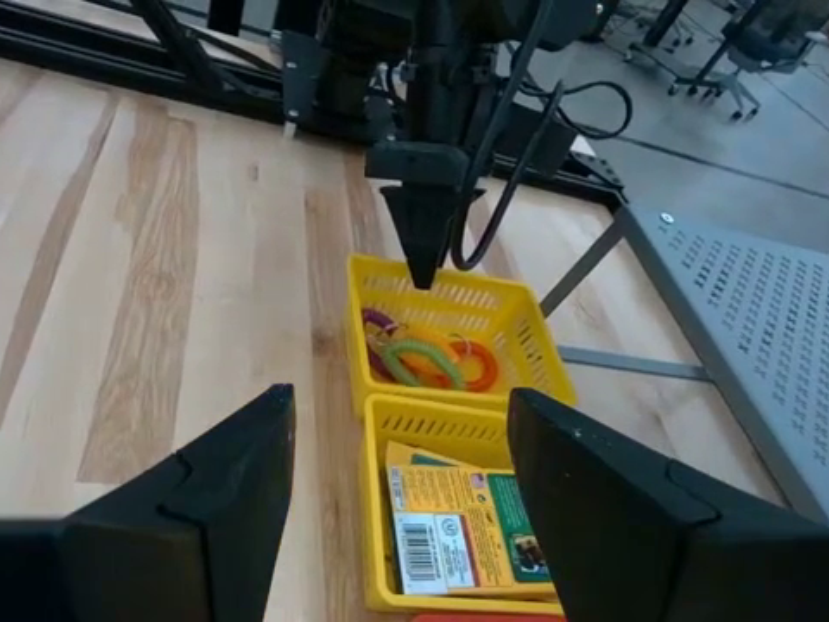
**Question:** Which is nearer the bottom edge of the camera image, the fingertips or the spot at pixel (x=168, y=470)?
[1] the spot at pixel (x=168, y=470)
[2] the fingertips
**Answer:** [1] the spot at pixel (x=168, y=470)

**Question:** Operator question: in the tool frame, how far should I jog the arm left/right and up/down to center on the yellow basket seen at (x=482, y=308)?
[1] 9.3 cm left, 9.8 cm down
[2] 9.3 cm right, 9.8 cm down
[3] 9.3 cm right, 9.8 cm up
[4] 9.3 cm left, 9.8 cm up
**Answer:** [2] 9.3 cm right, 9.8 cm down

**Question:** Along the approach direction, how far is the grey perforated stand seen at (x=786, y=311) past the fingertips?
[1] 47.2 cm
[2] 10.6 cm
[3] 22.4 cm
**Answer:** [3] 22.4 cm

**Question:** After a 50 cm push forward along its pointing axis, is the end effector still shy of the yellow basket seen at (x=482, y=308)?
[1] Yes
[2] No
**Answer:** [2] No

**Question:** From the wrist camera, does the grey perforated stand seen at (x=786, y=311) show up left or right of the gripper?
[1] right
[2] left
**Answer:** [1] right

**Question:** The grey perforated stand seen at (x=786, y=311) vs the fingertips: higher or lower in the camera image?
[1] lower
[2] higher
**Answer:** [2] higher

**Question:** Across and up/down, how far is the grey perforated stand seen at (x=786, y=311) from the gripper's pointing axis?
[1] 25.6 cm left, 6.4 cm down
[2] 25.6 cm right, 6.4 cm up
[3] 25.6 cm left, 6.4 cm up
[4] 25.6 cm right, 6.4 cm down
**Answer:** [4] 25.6 cm right, 6.4 cm down

